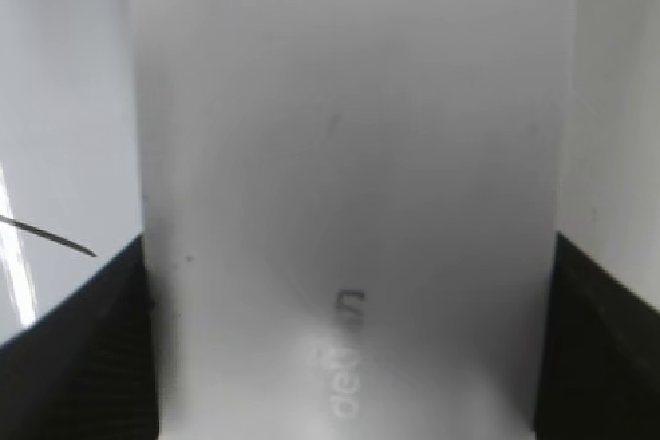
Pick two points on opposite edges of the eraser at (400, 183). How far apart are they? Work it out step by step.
True span ≈ 5.9 cm
Edge pixels: (142, 183), (556, 183)
Span in pixels = 556 - 142 = 414 px
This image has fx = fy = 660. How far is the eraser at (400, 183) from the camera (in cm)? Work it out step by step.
Distance from the camera = focal length · true span / span in pixels = 660 · 5.9 / 414 = 9.4 cm
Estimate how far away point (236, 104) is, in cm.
9.1
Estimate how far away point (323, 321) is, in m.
0.098
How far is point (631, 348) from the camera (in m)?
0.079
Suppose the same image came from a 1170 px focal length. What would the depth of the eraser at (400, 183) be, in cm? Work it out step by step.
Distance from the camera = focal length · true span / span in pixels = 1170 · 5.9 / 414 = 16.7 cm
